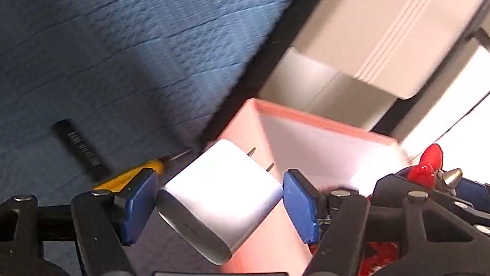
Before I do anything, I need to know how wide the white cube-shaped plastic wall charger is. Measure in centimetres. 3.8 cm
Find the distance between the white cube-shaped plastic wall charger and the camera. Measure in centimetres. 13.8 cm
